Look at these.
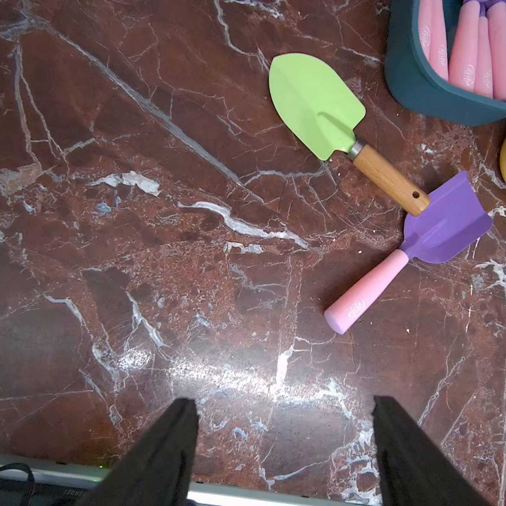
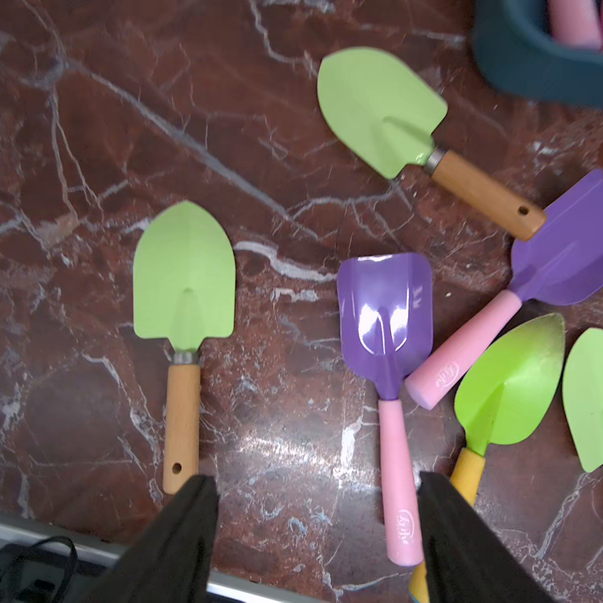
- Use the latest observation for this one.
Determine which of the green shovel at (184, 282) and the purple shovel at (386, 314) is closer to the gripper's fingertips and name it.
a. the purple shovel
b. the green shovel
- a
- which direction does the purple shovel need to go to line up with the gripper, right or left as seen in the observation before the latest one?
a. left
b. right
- a
